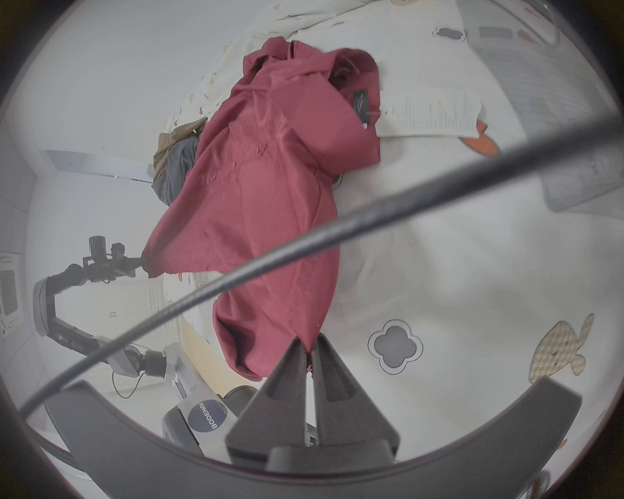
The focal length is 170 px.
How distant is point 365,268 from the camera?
14.5cm

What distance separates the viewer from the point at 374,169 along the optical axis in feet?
0.46

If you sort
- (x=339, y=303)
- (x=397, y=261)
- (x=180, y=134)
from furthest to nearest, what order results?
(x=180, y=134), (x=339, y=303), (x=397, y=261)

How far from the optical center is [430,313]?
0.11m

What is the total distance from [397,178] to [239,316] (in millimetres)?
226

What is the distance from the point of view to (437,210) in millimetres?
109

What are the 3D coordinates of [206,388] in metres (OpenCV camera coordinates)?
(-0.223, 0.294, 0.259)

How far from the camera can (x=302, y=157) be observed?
0.496 ft

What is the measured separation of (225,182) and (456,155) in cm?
30.9

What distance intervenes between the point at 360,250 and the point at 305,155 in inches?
4.13

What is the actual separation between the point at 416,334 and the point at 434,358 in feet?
0.09

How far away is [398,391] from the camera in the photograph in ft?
0.39

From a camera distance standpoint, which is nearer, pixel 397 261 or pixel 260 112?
pixel 397 261

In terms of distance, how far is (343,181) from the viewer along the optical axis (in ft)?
0.52

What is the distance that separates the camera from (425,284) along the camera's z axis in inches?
4.49

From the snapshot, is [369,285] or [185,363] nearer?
[369,285]

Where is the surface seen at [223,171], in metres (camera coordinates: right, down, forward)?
(-0.155, -0.140, 0.261)

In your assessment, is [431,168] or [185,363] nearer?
[431,168]

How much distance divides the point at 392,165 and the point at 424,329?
0.458ft

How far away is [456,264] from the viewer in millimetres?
101

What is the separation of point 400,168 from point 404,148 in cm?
2.0

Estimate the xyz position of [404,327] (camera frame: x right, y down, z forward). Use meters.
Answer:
(0.077, 0.064, 0.122)

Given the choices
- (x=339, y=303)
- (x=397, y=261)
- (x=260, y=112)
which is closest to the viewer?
(x=397, y=261)
